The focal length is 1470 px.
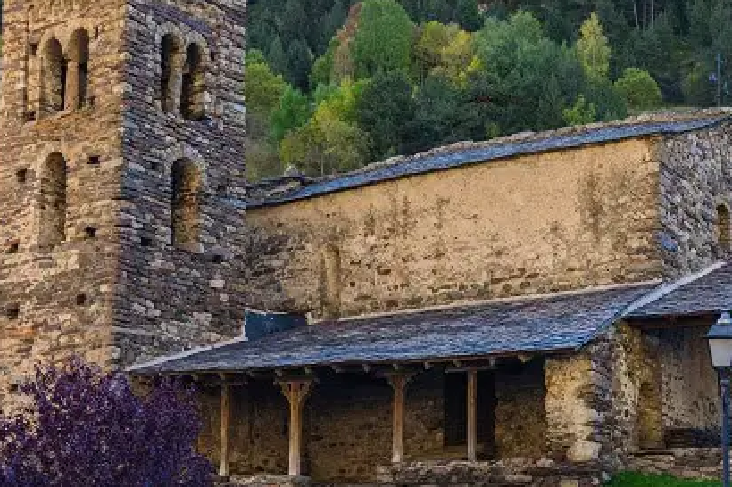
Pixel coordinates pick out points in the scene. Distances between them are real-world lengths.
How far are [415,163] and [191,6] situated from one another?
6.26 m

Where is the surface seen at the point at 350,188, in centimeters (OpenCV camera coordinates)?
(-33, -122, 3245)

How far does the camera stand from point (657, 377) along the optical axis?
2627 centimetres

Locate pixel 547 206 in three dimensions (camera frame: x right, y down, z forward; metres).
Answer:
(3.63, -0.75, 29.19)

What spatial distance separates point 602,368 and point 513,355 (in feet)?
5.60

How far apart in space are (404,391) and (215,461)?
4809mm

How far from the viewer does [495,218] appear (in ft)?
98.2

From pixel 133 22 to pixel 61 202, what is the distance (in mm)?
4230

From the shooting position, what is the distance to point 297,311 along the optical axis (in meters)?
33.4

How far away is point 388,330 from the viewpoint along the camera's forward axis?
2874 cm

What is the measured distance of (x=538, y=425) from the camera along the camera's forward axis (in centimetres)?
2722

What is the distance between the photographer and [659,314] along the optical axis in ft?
81.7

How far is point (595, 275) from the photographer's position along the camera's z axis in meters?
28.4

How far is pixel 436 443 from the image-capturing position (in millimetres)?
28740

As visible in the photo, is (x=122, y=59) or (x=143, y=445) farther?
(x=122, y=59)

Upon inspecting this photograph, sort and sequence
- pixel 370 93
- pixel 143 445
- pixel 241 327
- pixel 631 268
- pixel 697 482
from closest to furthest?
1. pixel 143 445
2. pixel 697 482
3. pixel 631 268
4. pixel 241 327
5. pixel 370 93

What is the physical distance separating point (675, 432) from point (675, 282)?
308 centimetres

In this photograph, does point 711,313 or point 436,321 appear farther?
point 436,321

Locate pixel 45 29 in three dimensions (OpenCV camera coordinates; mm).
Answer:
(-7194, -4820, 33277)

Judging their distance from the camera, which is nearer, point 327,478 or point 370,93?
point 327,478

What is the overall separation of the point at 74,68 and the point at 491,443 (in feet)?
41.3

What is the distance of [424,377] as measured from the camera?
28.9m

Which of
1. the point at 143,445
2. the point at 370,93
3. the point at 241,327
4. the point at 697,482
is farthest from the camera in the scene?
the point at 370,93
